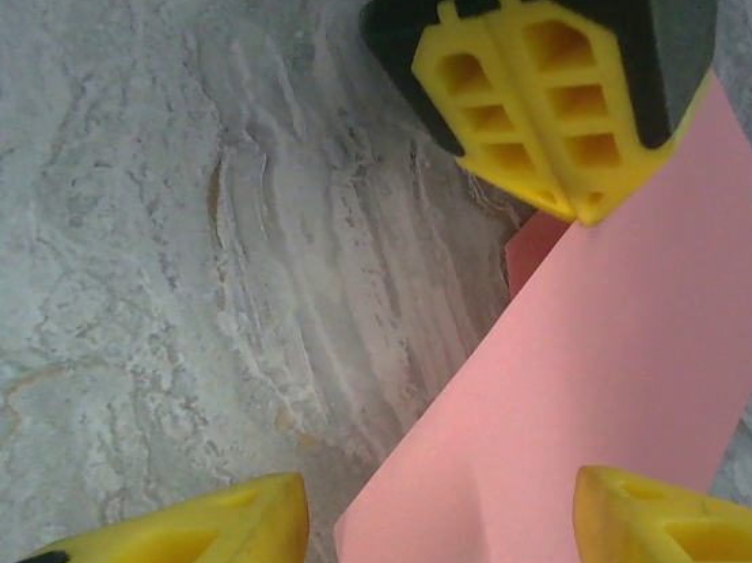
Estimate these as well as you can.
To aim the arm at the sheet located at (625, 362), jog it 4.6 centimeters right and 0.0 centimeters up.
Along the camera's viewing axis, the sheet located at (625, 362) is 13.2 centimeters out.
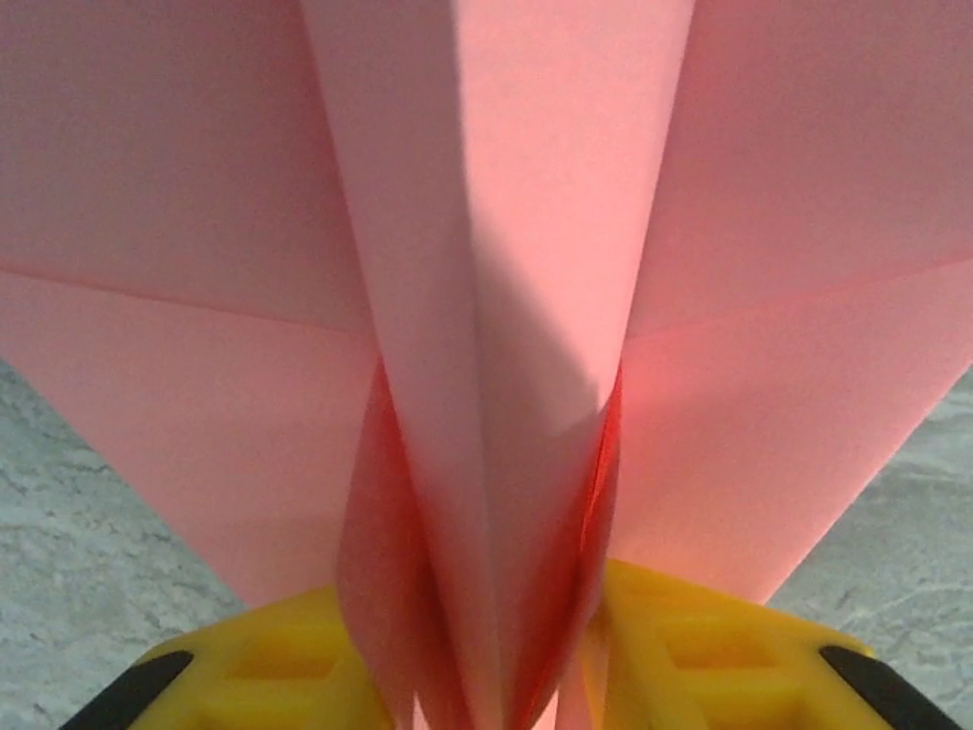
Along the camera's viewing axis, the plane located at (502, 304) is 5.9 centimeters out.
